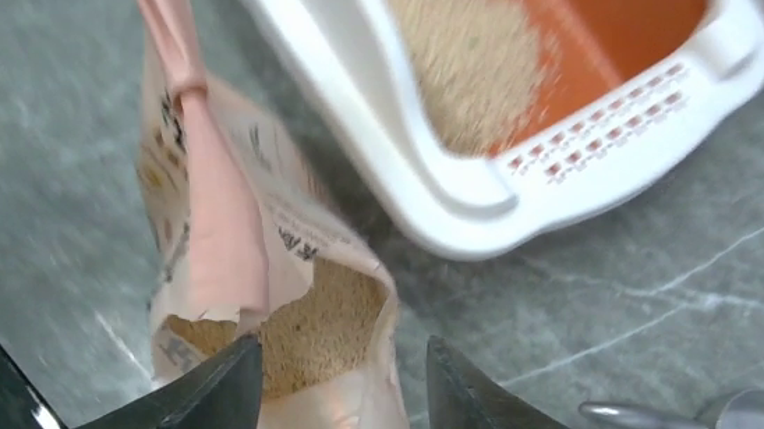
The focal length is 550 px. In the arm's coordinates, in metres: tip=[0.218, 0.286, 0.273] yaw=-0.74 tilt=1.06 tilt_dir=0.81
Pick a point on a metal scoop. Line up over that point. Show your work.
Metal scoop: pixel (749, 414)
Where the gripper would land: (343, 363)
Gap right in the picture ≈ 0.301 m
Gap up in the picture ≈ -0.034 m
Picture right, in the arm's axes = (cos(yaw), sin(yaw)) = (cos(-0.74), sin(-0.74)) = (0.738, -0.674)
Picture up, in the arm's axes = (-sin(yaw), cos(yaw)) = (0.674, 0.738)
Move = gap right · picture right + gap up · picture up = 0.301 · (0.738, -0.674) + (-0.034) · (0.674, 0.738) = (0.199, -0.228) m
New position = tip + move = (0.218, 0.286) + (0.199, -0.228) = (0.417, 0.058) m
Length of the move = √(0.199² + (-0.228)²) = 0.303 m
Already lined up (within 0.02 m)? 0.303 ≥ 0.02, so no
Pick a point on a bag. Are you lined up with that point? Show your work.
Bag: pixel (260, 256)
Where the gripper would land: (343, 363)
Gap right in the picture ≈ -0.018 m
Gap up in the picture ≈ 0.018 m
Picture right, in the arm's axes = (cos(yaw), sin(yaw)) = (cos(-0.74), sin(-0.74)) = (0.738, -0.674)
Picture up, in the arm's axes = (-sin(yaw), cos(yaw)) = (0.674, 0.738)
Move = gap right · picture right + gap up · picture up = -0.018 · (0.738, -0.674) + 0.018 · (0.674, 0.738) = (-0.001, 0.025) m
New position = tip + move = (0.218, 0.286) + (-0.001, 0.025) = (0.217, 0.311) m
Length of the move = √((-0.001)² + 0.025²) = 0.025 m
Lined up (within 0.02 m)? 0.025 ≥ 0.02, so no
